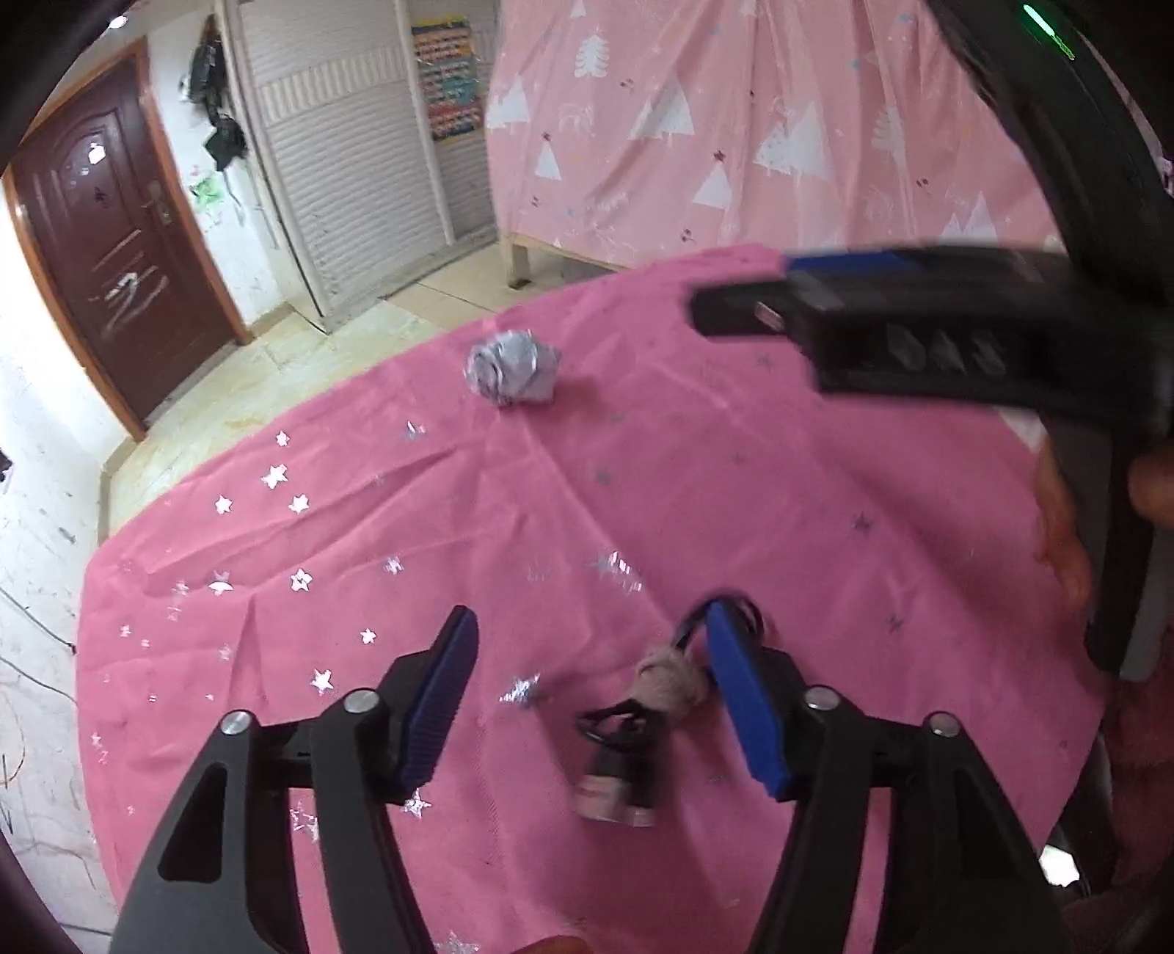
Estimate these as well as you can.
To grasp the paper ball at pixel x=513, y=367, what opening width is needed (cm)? roughly 4.0 cm
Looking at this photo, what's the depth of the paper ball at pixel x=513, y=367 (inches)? roughly 7.2 in
